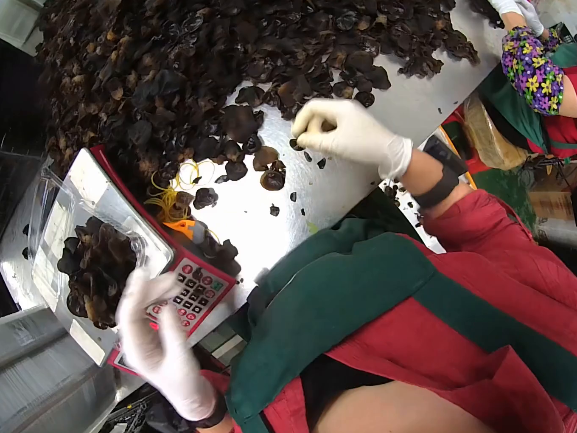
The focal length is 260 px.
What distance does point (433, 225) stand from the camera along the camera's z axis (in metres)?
0.318

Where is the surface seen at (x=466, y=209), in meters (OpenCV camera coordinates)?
(0.216, -0.007, 0.265)

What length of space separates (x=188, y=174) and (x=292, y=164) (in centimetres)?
16.7

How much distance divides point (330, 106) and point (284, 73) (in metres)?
0.134

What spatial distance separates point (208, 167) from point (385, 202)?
342 mm

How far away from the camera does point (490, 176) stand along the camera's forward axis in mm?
1324

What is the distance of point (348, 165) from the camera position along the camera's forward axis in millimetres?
395

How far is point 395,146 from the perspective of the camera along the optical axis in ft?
0.882

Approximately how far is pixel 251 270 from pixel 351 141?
252mm

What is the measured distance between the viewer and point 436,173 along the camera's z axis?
0.900ft

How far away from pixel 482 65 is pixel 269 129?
497 mm

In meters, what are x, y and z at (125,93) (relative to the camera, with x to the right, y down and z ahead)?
(-0.265, -0.191, 0.324)

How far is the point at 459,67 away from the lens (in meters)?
0.386

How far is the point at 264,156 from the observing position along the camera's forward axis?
0.380m

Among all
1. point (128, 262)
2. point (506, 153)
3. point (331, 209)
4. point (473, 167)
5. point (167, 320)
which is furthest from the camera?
point (473, 167)

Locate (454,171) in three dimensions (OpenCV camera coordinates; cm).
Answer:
(21.9, -5.9, 29.1)

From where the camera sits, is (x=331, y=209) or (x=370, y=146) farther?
(x=331, y=209)

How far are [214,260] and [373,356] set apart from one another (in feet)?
0.967

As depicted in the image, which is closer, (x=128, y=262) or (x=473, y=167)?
(x=128, y=262)

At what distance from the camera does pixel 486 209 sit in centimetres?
26.1

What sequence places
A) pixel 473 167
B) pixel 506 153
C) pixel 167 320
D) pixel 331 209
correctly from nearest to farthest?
1. pixel 167 320
2. pixel 331 209
3. pixel 506 153
4. pixel 473 167

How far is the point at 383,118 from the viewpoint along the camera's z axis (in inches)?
15.30
